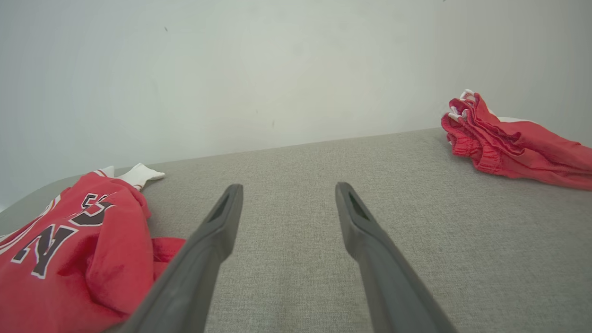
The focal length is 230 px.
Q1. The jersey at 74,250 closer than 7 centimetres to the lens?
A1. No.

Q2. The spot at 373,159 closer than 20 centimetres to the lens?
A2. No.

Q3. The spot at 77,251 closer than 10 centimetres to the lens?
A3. No.

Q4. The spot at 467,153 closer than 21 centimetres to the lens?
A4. No.

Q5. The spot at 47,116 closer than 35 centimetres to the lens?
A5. No.

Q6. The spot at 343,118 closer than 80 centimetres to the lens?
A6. Yes.

